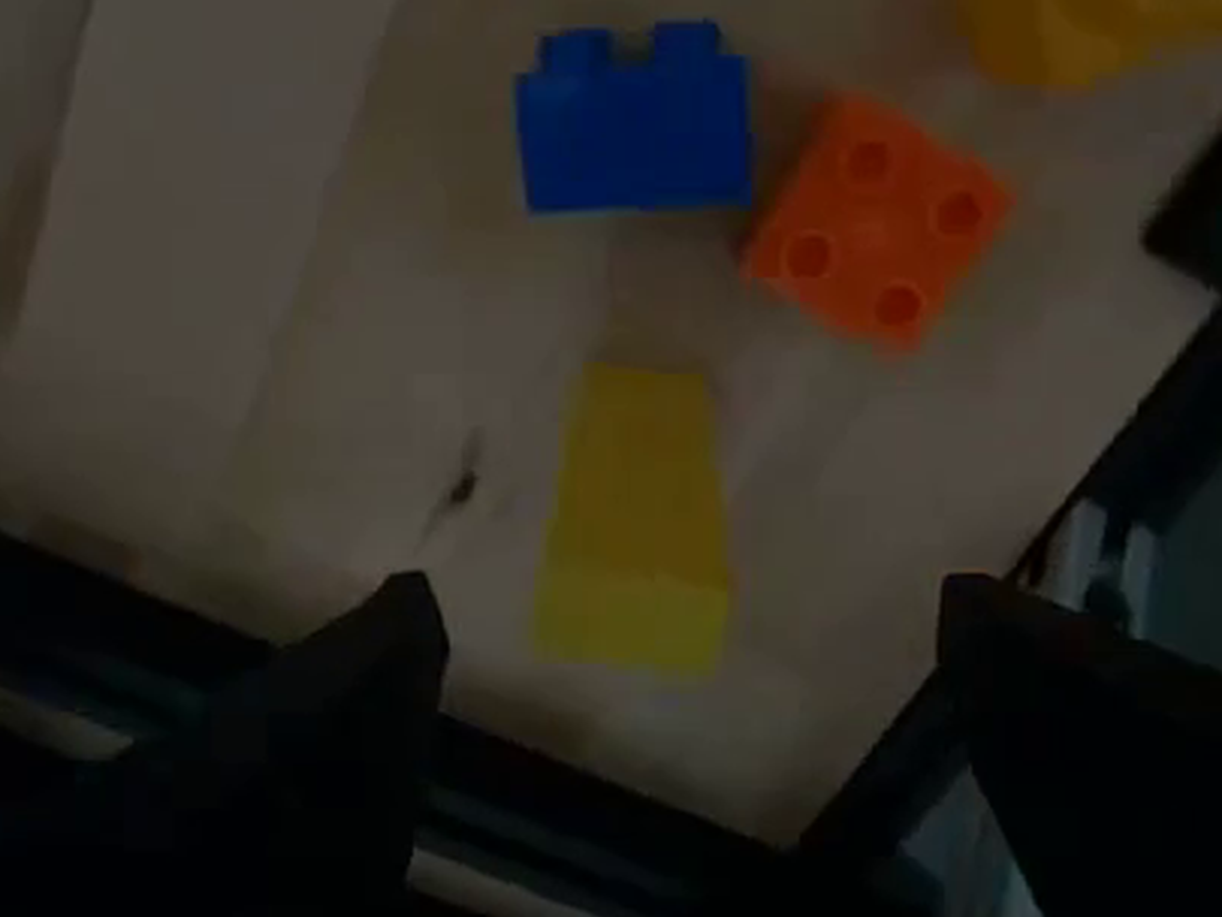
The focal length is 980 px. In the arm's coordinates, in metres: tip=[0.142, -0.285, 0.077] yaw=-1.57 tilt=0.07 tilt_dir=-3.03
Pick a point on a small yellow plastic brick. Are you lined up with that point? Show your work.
Small yellow plastic brick: pixel (638, 517)
Spot straight below the gripper: (690, 530)
Error right in the image ~ -0.007 m
Error up in the image ~ -0.001 m
Image right, in the arm's axes = (cos(yaw), sin(yaw)) = (cos(-1.57), sin(-1.57)) = (0.001, -1.000)
Image up, in the arm's axes = (-sin(yaw), cos(yaw)) = (1.000, 0.001)
Move = error right * image right + error up * image up = -0.007 * (0.001, -1.000) + (-0.001) * (1.000, 0.001) = (-0.001, 0.007) m
Goal = tip + move = (0.142, -0.285) + (-0.001, 0.007) = (0.141, -0.278) m
Length of the move = sqrt((-0.001)**2 + 0.007**2) = 0.007 m
Lined up (within 0.02 m)? 0.007 < 0.02, so yes
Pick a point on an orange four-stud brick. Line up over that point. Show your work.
Orange four-stud brick: pixel (873, 215)
Spot straight below the gripper: (690, 530)
Error right in the image ~ 0.029 m
Error up in the image ~ 0.034 m
Image right, in the arm's axes = (cos(yaw), sin(yaw)) = (cos(-1.57), sin(-1.57)) = (0.001, -1.000)
Image up, in the arm's axes = (-sin(yaw), cos(yaw)) = (1.000, 0.001)
Move = error right * image right + error up * image up = 0.029 * (0.001, -1.000) + 0.034 * (1.000, 0.001) = (0.034, -0.029) m
Goal = tip + move = (0.142, -0.285) + (0.034, -0.029) = (0.176, -0.314) m
Length of the move = sqrt(0.034**2 + (-0.029)**2) = 0.045 m
Already lined up (within 0.02 m)? 0.045 >= 0.02, so no
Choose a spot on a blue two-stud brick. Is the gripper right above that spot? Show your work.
Blue two-stud brick: pixel (632, 119)
Spot straight below the gripper: (690, 530)
Error right in the image ~ -0.007 m
Error up in the image ~ 0.049 m
Image right, in the arm's axes = (cos(yaw), sin(yaw)) = (cos(-1.57), sin(-1.57)) = (0.001, -1.000)
Image up, in the arm's axes = (-sin(yaw), cos(yaw)) = (1.000, 0.001)
Move = error right * image right + error up * image up = -0.007 * (0.001, -1.000) + 0.049 * (1.000, 0.001) = (0.049, 0.007) m
Goal = tip + move = (0.142, -0.285) + (0.049, 0.007) = (0.191, -0.278) m
Length of the move = sqrt(0.049**2 + 0.007**2) = 0.049 m
Lined up (within 0.02 m)? 0.049 >= 0.02, so no
